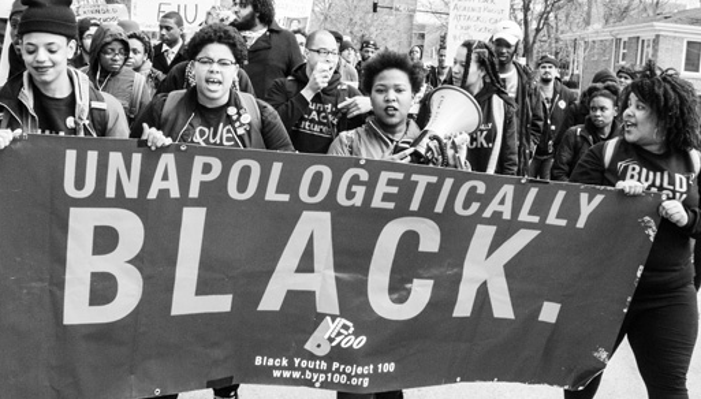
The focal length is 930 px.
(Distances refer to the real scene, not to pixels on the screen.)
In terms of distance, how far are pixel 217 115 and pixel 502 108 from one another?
93.6 inches

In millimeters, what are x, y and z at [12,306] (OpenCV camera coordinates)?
(-1258, 400, 3424)

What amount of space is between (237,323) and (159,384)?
15.6 inches

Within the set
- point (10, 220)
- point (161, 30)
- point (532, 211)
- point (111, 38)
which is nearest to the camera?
point (10, 220)

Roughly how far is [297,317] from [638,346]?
4.94 feet

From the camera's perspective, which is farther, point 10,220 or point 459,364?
point 459,364

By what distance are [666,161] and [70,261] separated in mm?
2550

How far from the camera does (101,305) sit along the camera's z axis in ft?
11.8

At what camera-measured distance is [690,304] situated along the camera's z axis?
4.06m

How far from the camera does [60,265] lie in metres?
3.51

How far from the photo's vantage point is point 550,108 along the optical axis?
30.3 feet

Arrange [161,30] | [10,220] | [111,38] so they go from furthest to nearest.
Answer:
[161,30], [111,38], [10,220]

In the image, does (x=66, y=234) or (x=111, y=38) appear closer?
(x=66, y=234)

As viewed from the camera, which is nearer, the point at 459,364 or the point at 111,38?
the point at 459,364

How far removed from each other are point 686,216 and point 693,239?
23 centimetres

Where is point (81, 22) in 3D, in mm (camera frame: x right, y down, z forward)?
(-2323, -1526, 7936)

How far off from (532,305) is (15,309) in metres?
2.14

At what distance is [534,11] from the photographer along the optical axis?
24844 millimetres

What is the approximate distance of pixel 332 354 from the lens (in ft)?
12.7

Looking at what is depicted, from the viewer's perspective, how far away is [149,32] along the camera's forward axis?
12.6 meters

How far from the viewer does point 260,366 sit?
3.86 m

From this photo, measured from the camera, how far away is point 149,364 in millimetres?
3723

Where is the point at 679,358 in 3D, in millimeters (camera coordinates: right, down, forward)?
(1378, 667, 3973)
